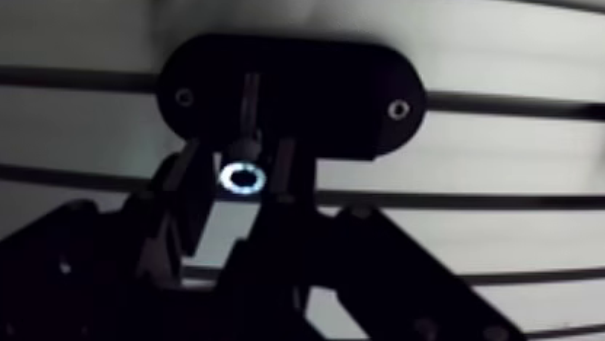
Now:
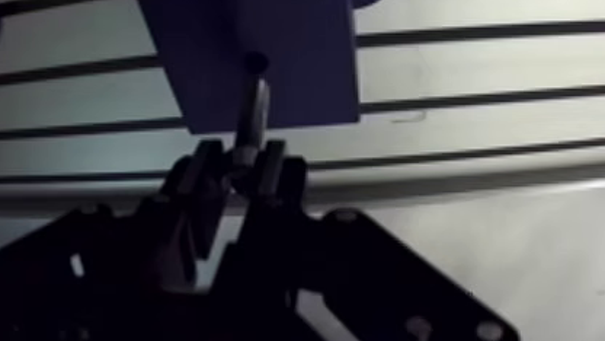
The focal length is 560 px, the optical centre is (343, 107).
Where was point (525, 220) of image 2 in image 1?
out of view
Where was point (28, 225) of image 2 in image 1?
out of view
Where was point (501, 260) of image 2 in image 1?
out of view
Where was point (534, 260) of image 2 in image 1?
out of view
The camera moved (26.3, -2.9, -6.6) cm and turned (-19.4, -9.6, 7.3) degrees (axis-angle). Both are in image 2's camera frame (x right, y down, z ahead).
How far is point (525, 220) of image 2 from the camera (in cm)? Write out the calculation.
In image 1: out of view, so can't triangulate
Depth ≈ 40.0 cm
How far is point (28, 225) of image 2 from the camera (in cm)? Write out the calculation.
In image 1: out of view, so can't triangulate
Depth ≈ 39.9 cm
